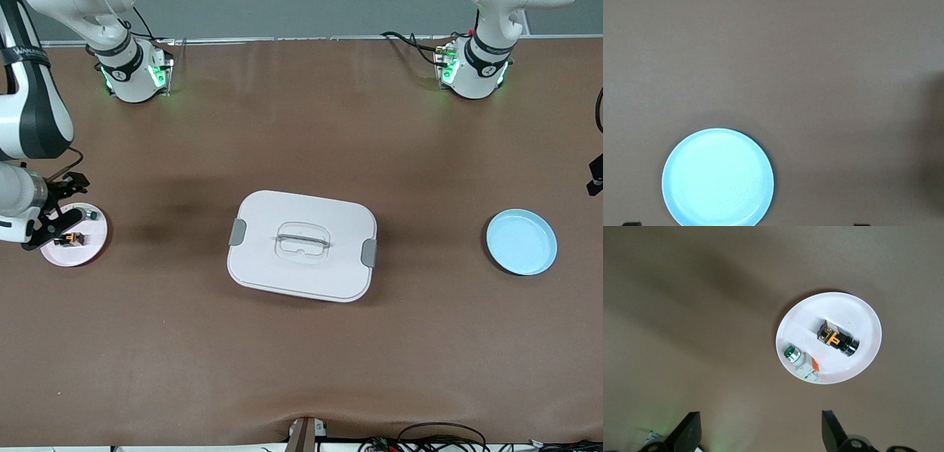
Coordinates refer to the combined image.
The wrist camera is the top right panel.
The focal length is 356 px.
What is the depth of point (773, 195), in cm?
60.8
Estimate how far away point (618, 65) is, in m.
0.605
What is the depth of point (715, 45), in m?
0.606
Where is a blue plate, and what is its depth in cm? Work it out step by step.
Pixel: (718, 181)
Edge pixels: (661, 183), (774, 183)
Apparent size = 774 − 661 = 113 px
Physical size ≈ 18.8 cm
Distance = focal length × physical size / apparent size = 356 × 18.8 / 113 = 59.2 cm
